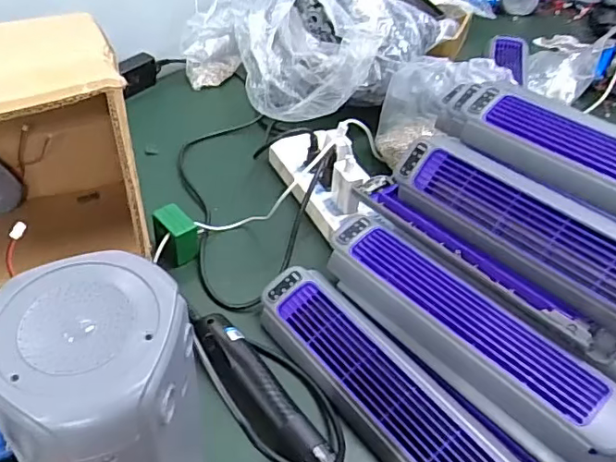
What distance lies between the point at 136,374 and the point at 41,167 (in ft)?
1.913

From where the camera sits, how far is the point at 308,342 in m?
0.560

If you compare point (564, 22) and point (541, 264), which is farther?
point (564, 22)

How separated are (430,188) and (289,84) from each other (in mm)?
342

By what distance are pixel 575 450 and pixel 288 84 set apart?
0.607 m

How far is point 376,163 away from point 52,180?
455mm

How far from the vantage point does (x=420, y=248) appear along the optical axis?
0.591m

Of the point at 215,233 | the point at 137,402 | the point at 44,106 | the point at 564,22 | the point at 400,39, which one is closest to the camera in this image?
the point at 137,402

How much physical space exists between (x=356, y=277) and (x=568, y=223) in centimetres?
20.3

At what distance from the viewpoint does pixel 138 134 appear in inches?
37.85

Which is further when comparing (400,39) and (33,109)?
(400,39)

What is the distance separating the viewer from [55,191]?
28.04 inches

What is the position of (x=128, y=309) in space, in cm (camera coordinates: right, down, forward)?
(-7.1, 3.1, 21.6)

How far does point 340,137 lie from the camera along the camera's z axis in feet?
2.439

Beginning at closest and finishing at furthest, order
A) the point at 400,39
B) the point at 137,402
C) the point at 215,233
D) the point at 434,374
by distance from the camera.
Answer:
the point at 137,402
the point at 434,374
the point at 215,233
the point at 400,39

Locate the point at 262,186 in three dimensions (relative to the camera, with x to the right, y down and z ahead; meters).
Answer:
(-0.067, -0.065, 0.809)

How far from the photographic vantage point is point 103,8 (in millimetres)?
909

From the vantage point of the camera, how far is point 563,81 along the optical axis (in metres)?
1.044

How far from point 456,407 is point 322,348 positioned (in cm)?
13.0

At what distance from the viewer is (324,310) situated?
0.575 meters

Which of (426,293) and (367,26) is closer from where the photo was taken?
(426,293)

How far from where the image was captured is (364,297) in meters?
0.584

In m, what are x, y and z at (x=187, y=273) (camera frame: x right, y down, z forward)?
(-0.141, 0.049, 0.645)
